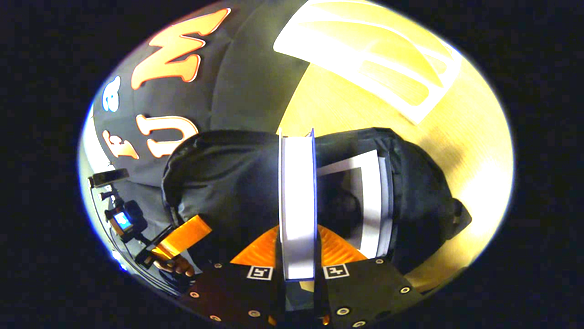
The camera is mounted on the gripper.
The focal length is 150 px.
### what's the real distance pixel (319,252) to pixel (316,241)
0.7 inches

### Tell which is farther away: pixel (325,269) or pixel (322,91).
pixel (322,91)

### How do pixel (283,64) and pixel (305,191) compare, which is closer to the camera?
pixel (305,191)

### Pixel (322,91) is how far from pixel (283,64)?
8.3 inches

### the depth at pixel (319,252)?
3.5 inches

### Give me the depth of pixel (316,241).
4.2 inches

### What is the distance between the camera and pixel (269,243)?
4.2 inches

